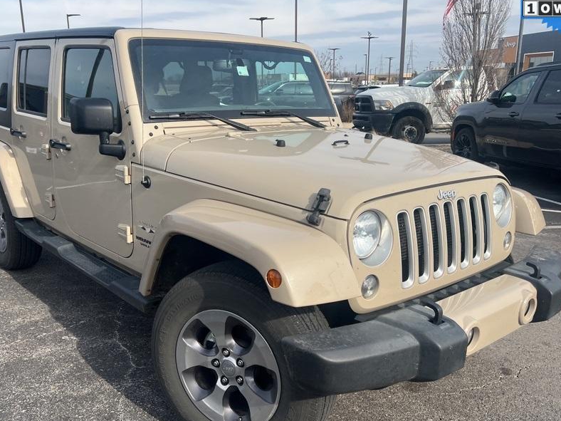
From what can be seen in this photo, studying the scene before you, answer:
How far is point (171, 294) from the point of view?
107 inches

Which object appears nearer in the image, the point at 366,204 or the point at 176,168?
the point at 366,204

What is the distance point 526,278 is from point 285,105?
6.43 ft

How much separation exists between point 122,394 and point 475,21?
13782 mm

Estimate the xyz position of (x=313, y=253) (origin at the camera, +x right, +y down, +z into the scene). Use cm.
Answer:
(13, 17, 226)

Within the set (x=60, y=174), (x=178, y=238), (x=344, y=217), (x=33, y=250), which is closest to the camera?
(x=344, y=217)

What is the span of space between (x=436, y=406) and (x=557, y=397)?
698 millimetres

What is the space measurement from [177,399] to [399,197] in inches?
56.1

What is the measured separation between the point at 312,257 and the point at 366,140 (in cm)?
151

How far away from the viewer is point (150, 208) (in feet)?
10.5

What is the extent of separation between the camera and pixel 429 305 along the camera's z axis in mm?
2402

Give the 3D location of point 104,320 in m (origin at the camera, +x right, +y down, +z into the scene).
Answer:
(-1.28, 0.80, 4.13)

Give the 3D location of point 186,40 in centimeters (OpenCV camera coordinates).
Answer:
(-60, -108, 367)

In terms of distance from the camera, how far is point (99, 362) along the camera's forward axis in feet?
11.5

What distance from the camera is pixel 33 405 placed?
3.02 m

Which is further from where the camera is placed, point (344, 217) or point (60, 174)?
point (60, 174)

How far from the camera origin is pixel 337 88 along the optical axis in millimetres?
23397

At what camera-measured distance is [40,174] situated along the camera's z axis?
434cm

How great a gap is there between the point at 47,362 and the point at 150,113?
167 cm

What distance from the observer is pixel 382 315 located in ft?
7.82

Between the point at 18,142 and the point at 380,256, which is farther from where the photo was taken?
the point at 18,142

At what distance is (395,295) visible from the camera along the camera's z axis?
2.51 metres

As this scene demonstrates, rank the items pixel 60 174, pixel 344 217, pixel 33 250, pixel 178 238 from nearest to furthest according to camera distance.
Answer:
pixel 344 217
pixel 178 238
pixel 60 174
pixel 33 250
